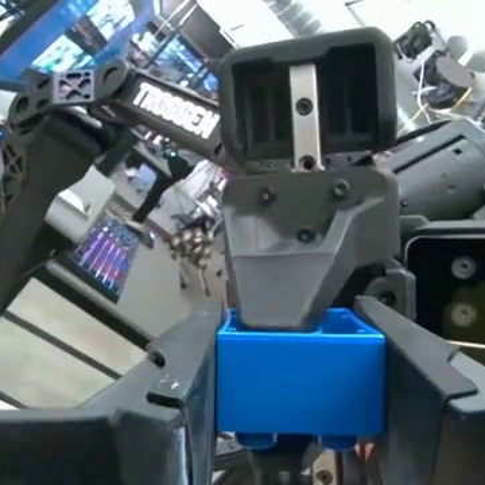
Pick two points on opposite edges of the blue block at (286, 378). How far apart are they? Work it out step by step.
Real size ≈ 3.0 cm
Edge pixels: (217, 378), (384, 378)
Size in the image = 384 - 217 = 167 px
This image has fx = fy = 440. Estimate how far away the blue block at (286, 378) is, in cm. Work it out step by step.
Depth = focal length · real size / size in the image = 440 · 3.0 / 167 = 7.9 cm
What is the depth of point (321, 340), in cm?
7.9
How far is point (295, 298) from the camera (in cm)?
10.1
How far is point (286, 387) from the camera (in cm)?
7.7
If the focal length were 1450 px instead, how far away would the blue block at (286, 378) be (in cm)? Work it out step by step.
Depth = focal length · real size / size in the image = 1450 · 3.0 / 167 = 26.0 cm
